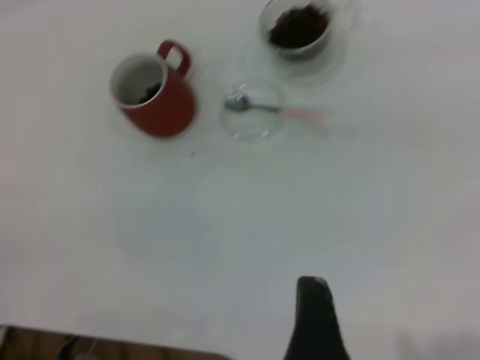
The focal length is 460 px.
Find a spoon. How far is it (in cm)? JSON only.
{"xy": [237, 101], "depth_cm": 59.0}
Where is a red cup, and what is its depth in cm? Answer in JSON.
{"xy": [163, 115], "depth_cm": 56.5}
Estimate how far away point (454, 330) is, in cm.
43.6
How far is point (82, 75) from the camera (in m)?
0.688
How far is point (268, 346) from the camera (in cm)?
48.7
